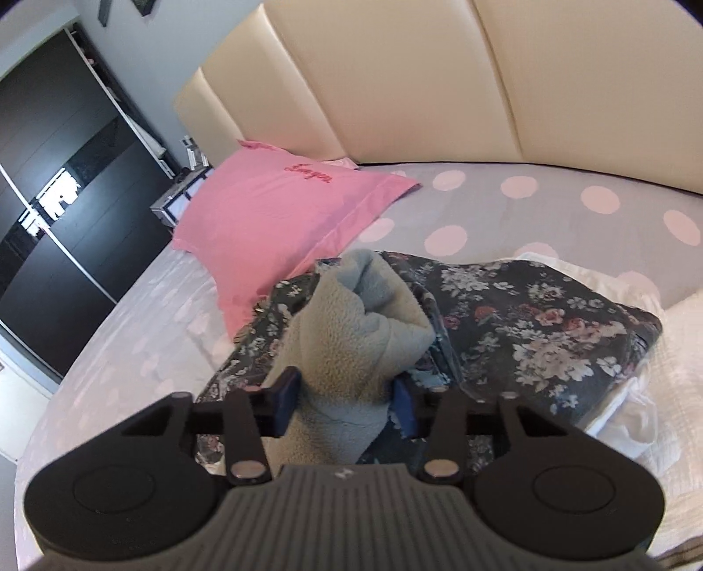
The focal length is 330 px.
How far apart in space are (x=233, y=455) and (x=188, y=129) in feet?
5.28

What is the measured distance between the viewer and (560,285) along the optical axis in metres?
0.25

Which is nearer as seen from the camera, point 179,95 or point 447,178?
point 447,178

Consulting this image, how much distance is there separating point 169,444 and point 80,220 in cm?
237.8

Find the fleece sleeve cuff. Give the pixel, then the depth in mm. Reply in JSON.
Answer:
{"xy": [364, 325], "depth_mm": 128}

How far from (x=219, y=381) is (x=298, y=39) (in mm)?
735

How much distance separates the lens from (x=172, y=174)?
198.2cm

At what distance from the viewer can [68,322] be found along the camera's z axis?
166.7 centimetres

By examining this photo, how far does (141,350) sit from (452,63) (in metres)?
1.01

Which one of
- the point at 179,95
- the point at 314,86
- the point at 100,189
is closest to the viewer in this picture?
the point at 314,86

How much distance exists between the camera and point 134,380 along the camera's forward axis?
2.314ft

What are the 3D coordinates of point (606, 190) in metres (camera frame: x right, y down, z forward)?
(0.439, -0.177, 0.408)

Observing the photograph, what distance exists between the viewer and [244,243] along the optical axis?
65.9 cm

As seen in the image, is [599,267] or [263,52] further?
[263,52]

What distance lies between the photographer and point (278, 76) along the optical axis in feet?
2.37

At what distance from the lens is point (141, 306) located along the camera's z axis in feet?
3.34

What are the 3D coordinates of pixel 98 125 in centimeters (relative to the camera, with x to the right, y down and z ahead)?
(-166.6, -113.7, 151.4)

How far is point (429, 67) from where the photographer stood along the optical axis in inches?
19.63
